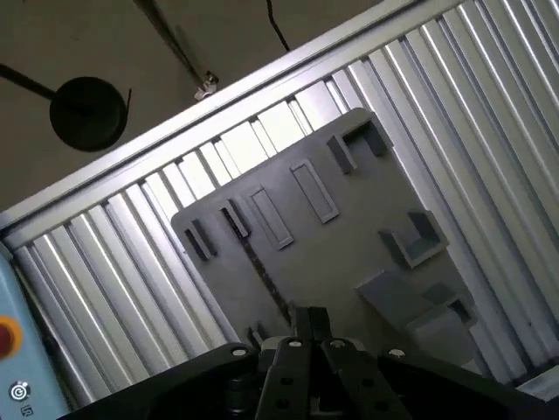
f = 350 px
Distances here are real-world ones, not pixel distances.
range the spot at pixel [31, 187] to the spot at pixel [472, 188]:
1.287m
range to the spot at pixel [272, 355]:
0.116m
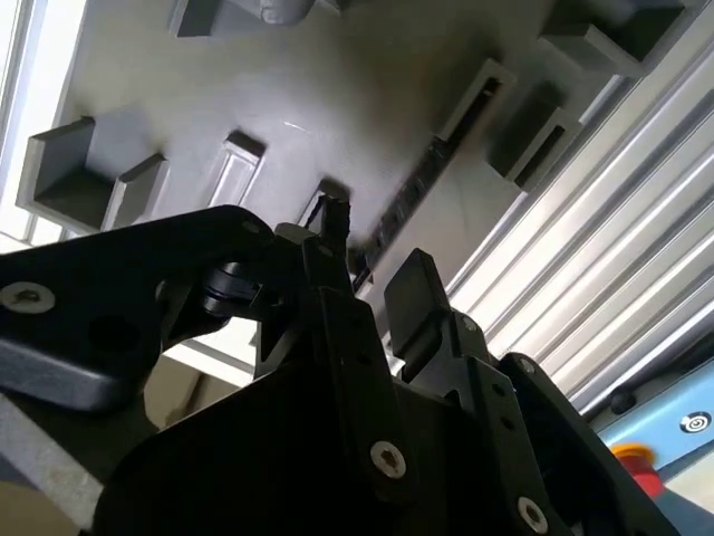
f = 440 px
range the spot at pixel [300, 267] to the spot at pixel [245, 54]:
0.127m
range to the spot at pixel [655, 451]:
0.274m
